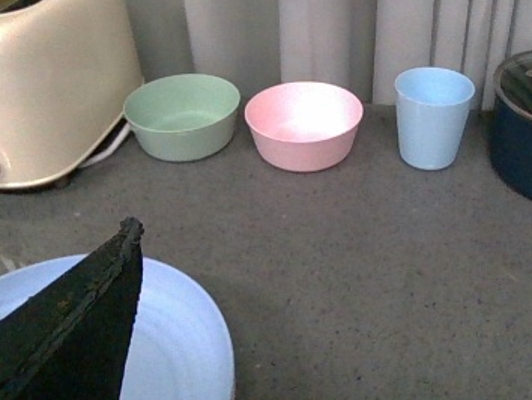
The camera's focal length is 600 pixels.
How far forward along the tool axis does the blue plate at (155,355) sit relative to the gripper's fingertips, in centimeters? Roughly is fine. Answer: 18 cm.
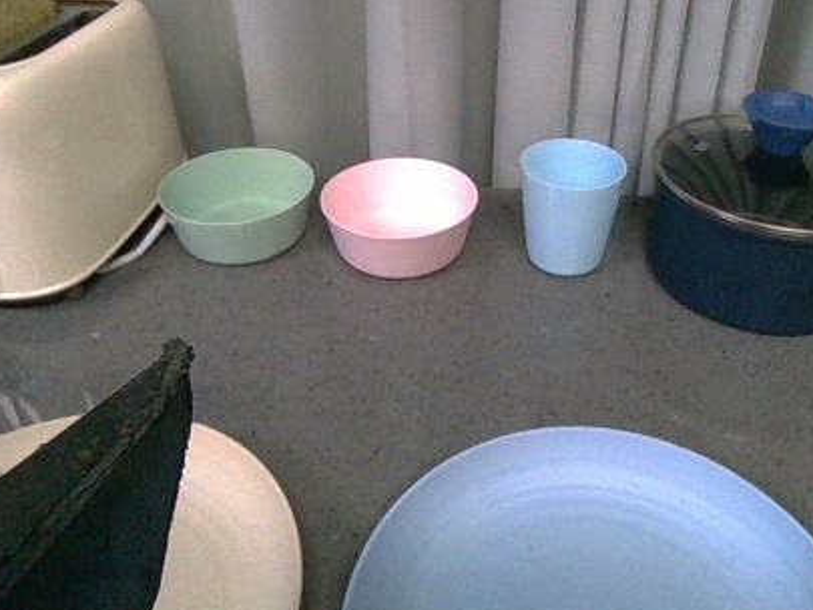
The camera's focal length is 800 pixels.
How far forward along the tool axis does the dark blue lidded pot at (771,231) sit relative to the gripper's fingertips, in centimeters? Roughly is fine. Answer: 34 cm.
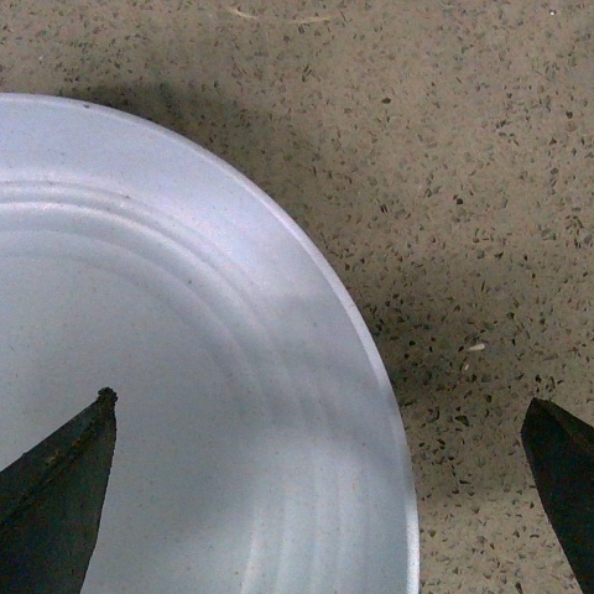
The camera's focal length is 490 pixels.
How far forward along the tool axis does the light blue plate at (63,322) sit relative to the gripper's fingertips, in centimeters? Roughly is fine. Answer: 4 cm.
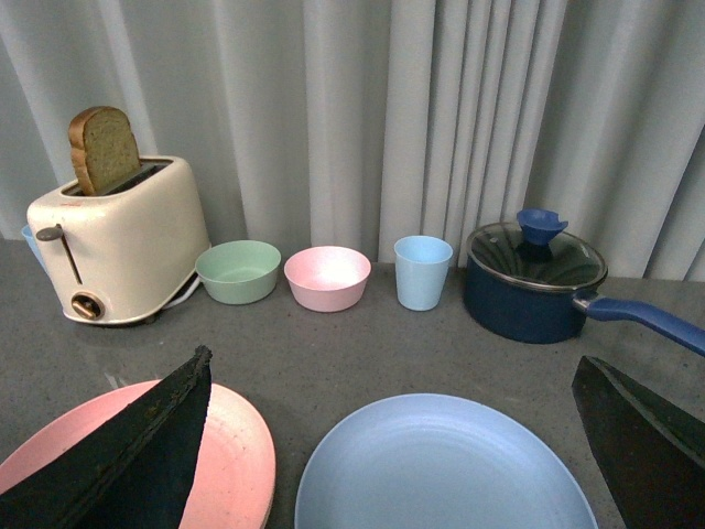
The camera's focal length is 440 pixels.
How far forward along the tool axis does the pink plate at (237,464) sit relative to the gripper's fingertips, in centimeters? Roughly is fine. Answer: 16 cm.
